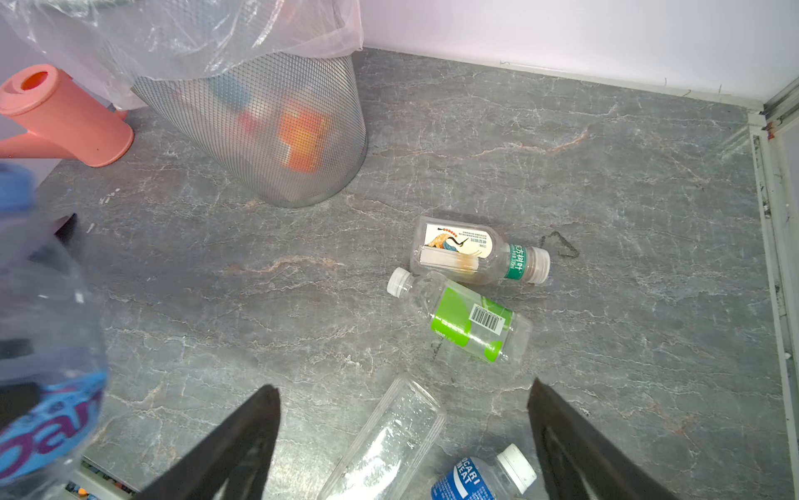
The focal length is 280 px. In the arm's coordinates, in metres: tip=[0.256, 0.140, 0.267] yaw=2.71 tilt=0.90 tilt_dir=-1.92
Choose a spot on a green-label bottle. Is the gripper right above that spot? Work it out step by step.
Green-label bottle: pixel (470, 323)
Spot straight below the gripper: (423, 385)
Gap right in the image ≈ 0.053 m
Gap up in the image ≈ 0.055 m
Image right, in the arm's axes = (cos(yaw), sin(yaw)) = (cos(2.71), sin(2.71)) = (-0.908, 0.418)
Image up, in the arm's axes = (-sin(yaw), cos(yaw)) = (-0.418, -0.908)
Move = gap right × image right + gap up × image up = 0.053 × (-0.908, 0.418) + 0.055 × (-0.418, -0.908) = (-0.071, -0.028) m
Goal = tip + move = (0.256, 0.140) + (-0.071, -0.028) = (0.185, 0.112) m
Length of the move = √((-0.071)² + (-0.028)²) = 0.076 m
Lined up (within 0.02 m)? 0.076 ≥ 0.02, so no
